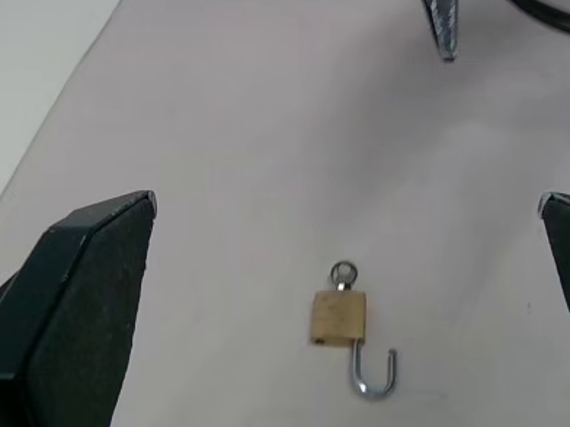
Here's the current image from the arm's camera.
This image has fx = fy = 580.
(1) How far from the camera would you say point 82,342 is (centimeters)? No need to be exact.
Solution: 7 cm
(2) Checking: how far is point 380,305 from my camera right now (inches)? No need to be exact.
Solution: 10 in
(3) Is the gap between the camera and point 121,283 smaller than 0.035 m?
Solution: No
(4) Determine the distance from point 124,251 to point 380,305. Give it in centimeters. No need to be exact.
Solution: 17 cm
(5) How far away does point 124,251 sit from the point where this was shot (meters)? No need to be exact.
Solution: 0.09 m
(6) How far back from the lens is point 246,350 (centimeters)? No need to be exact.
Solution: 23 cm
